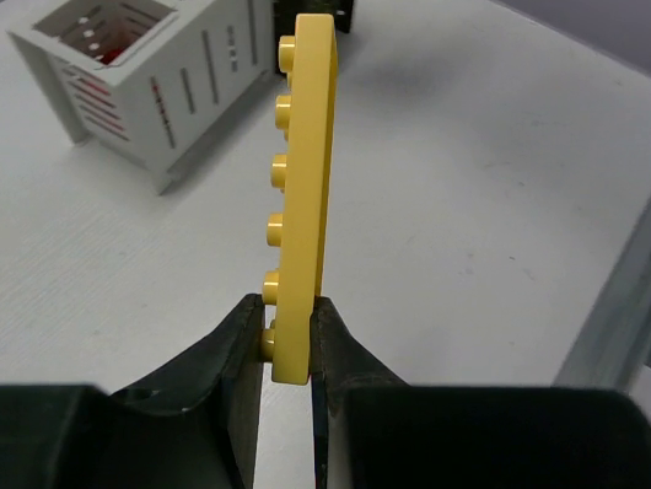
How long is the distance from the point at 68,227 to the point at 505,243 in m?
0.387

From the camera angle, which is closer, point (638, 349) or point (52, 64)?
point (52, 64)

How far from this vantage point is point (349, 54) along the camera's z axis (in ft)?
1.769

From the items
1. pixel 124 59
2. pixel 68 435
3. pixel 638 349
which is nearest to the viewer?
pixel 68 435

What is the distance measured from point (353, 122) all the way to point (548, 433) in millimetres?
480

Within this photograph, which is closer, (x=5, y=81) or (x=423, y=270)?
(x=423, y=270)

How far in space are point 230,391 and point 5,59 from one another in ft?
1.899

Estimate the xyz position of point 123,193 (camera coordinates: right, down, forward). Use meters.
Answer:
(-0.184, -0.047, 0.432)

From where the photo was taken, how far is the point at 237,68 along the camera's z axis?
44.7cm

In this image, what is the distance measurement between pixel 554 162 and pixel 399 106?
0.164 m

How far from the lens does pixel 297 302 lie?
0.418 feet

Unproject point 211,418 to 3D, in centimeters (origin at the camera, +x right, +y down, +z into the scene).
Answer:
(-1.6, 2.5, 6.7)

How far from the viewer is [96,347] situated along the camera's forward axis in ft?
1.197

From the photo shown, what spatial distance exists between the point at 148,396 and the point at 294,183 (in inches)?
2.79

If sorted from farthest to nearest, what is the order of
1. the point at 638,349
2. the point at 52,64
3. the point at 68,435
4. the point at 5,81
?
the point at 5,81, the point at 638,349, the point at 52,64, the point at 68,435

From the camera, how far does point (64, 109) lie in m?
0.414

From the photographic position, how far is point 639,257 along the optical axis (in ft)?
1.451

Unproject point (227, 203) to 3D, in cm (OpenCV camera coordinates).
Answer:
(-8.9, -3.7, 43.6)

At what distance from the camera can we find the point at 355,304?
0.399 m

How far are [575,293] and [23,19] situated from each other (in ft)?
1.604

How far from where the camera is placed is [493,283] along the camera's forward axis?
417mm

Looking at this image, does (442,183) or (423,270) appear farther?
(442,183)

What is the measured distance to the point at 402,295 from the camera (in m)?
0.405
